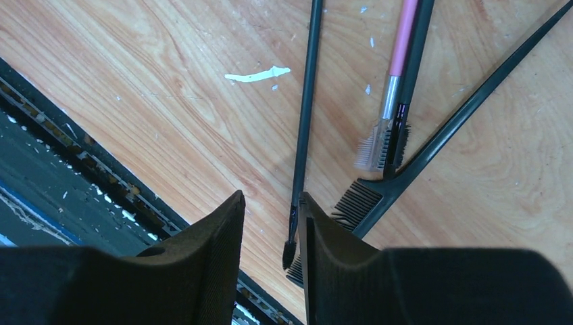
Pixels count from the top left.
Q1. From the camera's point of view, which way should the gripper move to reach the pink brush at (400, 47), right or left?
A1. right

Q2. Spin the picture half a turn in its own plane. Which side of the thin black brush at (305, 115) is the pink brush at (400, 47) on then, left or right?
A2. left

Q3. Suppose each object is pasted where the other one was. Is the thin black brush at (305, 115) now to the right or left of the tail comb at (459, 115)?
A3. right

